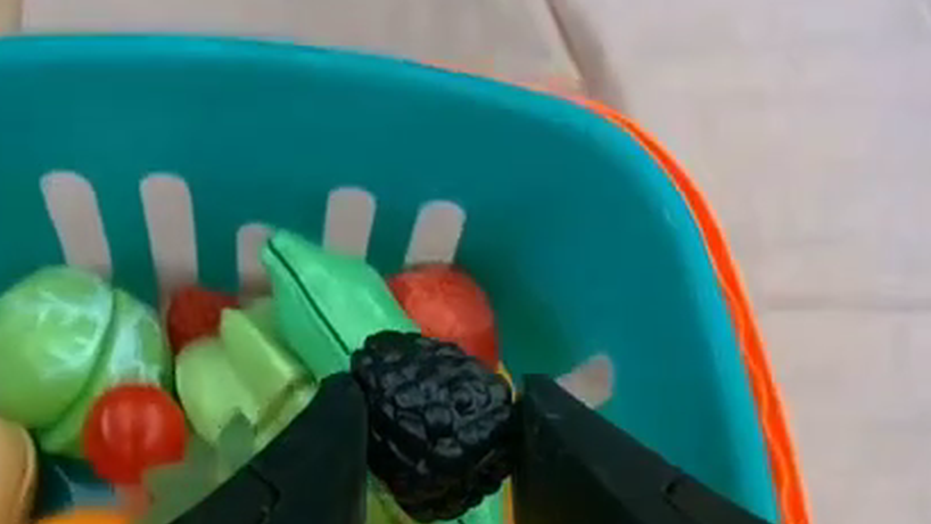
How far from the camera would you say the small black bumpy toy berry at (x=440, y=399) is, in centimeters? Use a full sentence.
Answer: The z-distance from the camera to the small black bumpy toy berry at (x=440, y=399) is 10.5 cm.
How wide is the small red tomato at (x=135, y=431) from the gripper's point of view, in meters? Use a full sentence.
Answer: Edge to edge, the small red tomato at (x=135, y=431) spans 0.025 m.
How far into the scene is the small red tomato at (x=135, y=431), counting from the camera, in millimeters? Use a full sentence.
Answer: Relative to the camera, the small red tomato at (x=135, y=431) sits at a depth of 183 mm.
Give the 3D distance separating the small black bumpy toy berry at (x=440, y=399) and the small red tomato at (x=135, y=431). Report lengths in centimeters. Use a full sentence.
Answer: The small red tomato at (x=135, y=431) lies at a distance from the small black bumpy toy berry at (x=440, y=399) of about 10.6 cm.
